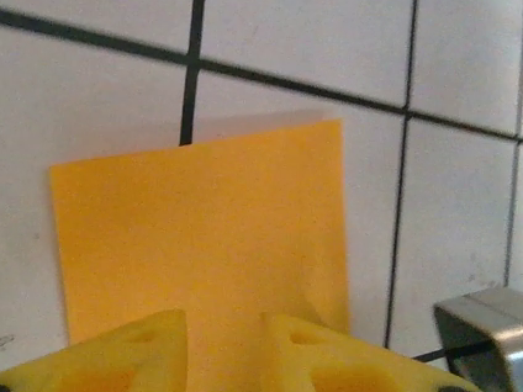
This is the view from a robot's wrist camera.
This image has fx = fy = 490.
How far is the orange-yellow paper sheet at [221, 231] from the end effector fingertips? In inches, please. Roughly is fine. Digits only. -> 2
